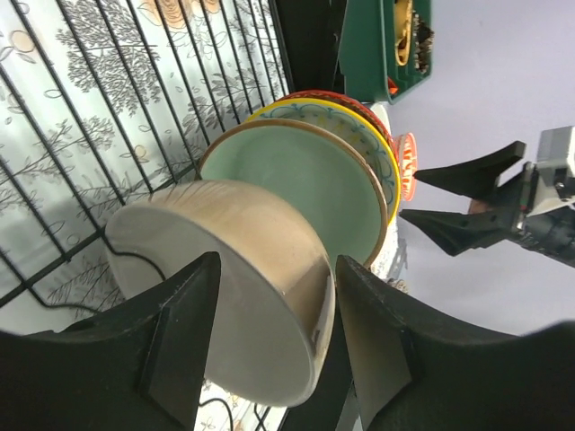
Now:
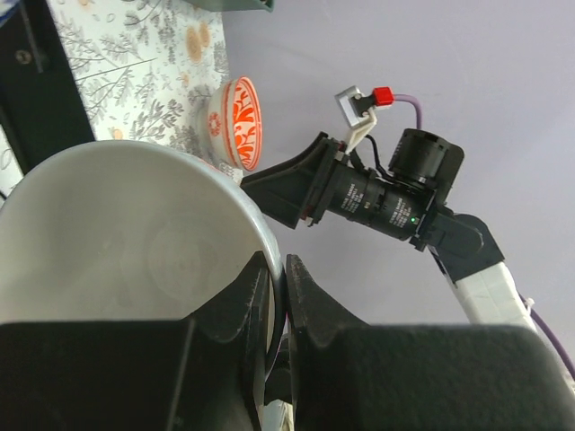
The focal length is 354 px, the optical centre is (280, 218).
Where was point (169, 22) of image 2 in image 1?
hidden
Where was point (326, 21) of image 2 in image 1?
[475, 69]
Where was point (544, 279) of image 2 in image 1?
out of view
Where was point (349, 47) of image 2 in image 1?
[495, 89]
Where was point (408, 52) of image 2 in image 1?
[555, 91]
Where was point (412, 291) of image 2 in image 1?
[545, 293]
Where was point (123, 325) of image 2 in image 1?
on the gripper
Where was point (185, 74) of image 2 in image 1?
hidden
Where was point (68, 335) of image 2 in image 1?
on the gripper
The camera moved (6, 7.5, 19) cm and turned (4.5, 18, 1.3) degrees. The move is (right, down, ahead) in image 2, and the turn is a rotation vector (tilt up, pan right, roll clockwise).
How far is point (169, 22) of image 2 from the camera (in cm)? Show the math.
Same point in image 1: hidden, so can't triangulate
Depth by eye ≈ 36.3 cm
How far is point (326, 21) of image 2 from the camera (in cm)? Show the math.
Same point in image 1: (475, 69)
Lens distortion: small
Without the rotation = (475, 69) rotated by (-4.5, -18, -1.3) degrees = (342, 112)
Shift in y = 112 − 21 = 91 px
Pixels from centre = 112 − 218 = -106 px
Depth = (focal length × move down − pixels from centre × move ahead) ÷ shift = (354 × 7.5 − (-106) × 19) ÷ 91 = (2655 − (-2014)) ÷ 91 = 4669 ÷ 91 = 51.3 cm
